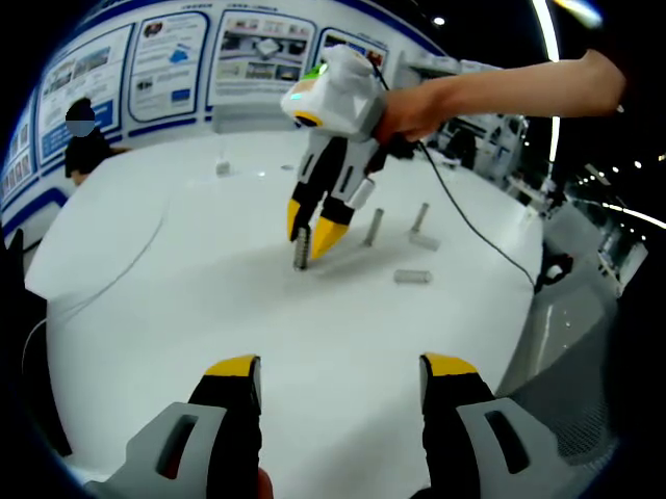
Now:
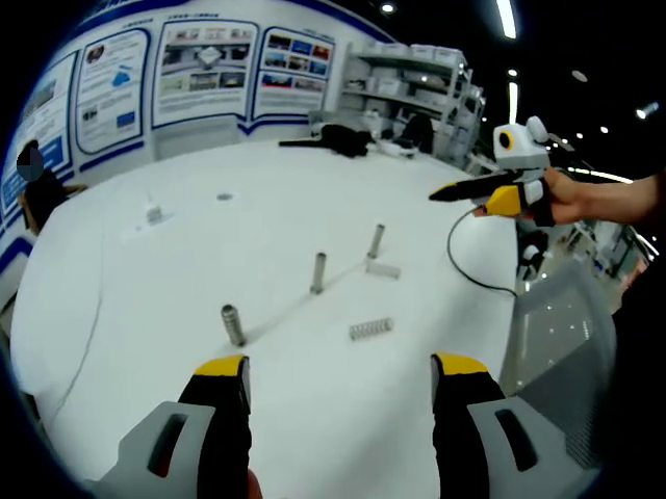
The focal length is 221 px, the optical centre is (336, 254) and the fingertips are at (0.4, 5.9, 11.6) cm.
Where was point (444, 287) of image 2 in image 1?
[476, 266]
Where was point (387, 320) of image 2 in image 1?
[427, 274]
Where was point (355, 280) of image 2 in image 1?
[401, 243]
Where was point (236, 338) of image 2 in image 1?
[301, 259]
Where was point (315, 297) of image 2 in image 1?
[367, 249]
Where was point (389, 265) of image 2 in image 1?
[431, 237]
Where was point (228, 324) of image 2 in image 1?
[301, 242]
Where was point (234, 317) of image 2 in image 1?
[308, 239]
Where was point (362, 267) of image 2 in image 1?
[406, 236]
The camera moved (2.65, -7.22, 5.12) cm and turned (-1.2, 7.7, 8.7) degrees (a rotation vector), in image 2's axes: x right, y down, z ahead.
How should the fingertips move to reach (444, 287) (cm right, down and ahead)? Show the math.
Same point in image 1: (476, 266)
Lens distortion: too large to triangulate
Depth by eye ≈ 32.4 cm
Right of the camera ≈ 17.4 cm
Down from the camera ≈ 5.4 cm
Offset = (right, down, depth) - fingertips = (17.4, 5.4, 32.4) - (0.4, 5.9, 11.6) = (17.0, -0.5, 20.8) cm
If I closed now, would that point be between the fingertips? no
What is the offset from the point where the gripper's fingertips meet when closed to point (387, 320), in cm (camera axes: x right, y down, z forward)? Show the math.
Same point in image 1: (427, 274)
Lens distortion: small
With the camera's turn undone = (427, 274) rotated by (1.2, -7.7, -8.7) degrees = (395, 257)
Parallax in y = 257 - 320 = -63 px
Pixels from centre = 257 - 254 = 3 px
Depth = (focal length × move down - pixels from centre × move ahead) / parallax = (221 × (-7.22) - 3 × 5.12) / (-63) = (-1595.62 - 15.36) / (-63) = -1610.98 / (-63) = 25.6 cm
Right of the camera ≈ 6.2 cm
Down from the camera ≈ 8.1 cm
Offset = (right, down, depth) - fingertips = (6.2, 8.1, 25.6) - (0.4, 5.9, 11.6) = (5.8, 2.2, 14.0) cm
If I closed now, would that point be between the fingertips? no
